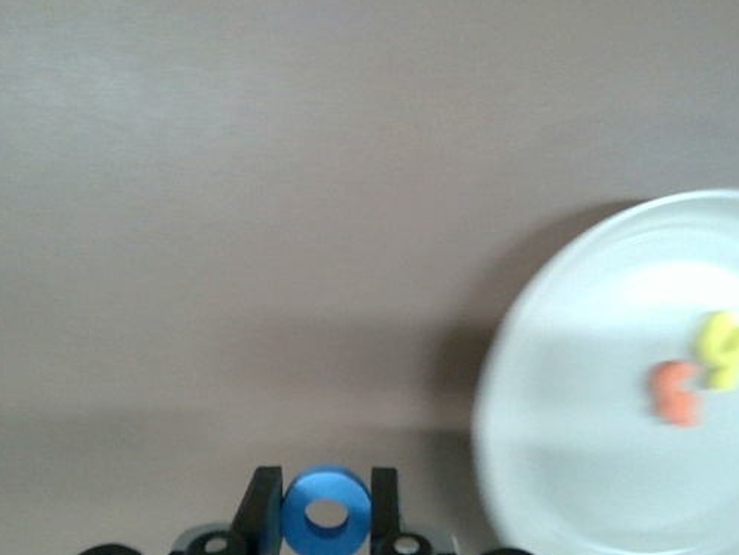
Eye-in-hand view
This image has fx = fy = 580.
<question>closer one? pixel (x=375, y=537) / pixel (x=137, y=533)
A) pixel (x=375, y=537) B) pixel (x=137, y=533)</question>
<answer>A)</answer>
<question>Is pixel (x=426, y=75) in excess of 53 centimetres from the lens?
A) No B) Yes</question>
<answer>A)</answer>
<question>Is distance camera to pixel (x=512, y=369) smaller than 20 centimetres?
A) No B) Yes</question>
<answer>A)</answer>
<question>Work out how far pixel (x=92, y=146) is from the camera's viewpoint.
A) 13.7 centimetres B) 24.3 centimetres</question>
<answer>B)</answer>
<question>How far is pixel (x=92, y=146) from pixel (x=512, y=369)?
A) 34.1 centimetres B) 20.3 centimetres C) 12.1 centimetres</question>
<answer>B)</answer>
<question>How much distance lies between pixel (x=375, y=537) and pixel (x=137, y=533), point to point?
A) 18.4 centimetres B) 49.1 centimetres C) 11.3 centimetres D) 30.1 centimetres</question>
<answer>A)</answer>
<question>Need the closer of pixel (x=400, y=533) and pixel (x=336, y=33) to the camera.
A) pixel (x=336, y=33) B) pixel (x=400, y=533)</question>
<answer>B)</answer>
